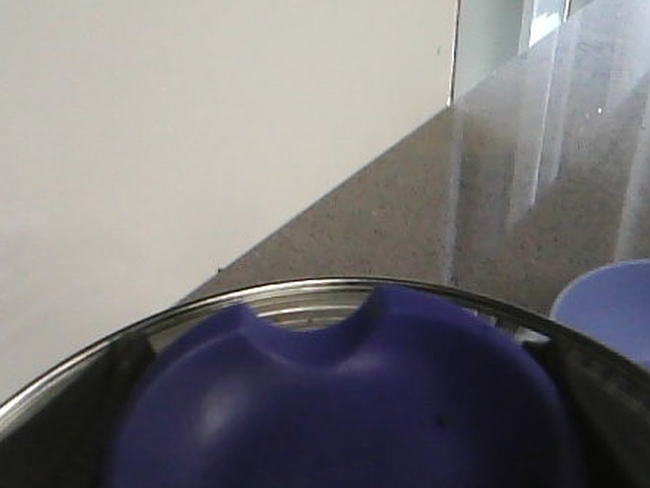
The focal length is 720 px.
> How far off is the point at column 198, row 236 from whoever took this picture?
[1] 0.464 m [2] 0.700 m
1
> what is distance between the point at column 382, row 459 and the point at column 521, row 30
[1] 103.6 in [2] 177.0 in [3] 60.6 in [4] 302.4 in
3
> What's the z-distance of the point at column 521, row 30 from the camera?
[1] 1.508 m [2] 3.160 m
1
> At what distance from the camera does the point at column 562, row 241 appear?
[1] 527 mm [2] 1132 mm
1
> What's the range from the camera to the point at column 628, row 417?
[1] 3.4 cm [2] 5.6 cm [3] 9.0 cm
3
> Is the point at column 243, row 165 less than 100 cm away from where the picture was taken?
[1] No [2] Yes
2
